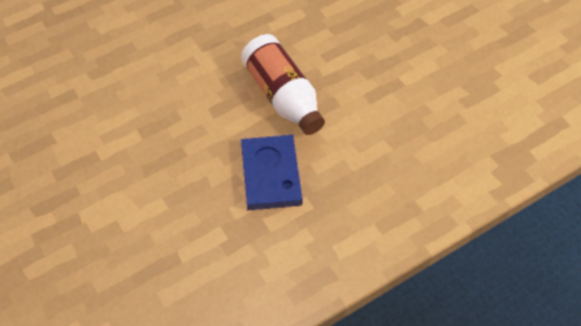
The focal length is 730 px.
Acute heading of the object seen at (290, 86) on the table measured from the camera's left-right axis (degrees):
60
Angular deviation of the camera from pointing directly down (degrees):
31
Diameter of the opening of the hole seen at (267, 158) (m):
0.032
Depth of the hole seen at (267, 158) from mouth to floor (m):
0.004
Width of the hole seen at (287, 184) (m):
0.013
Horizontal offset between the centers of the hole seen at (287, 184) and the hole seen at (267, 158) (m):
0.043
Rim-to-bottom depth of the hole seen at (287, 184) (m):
0.008
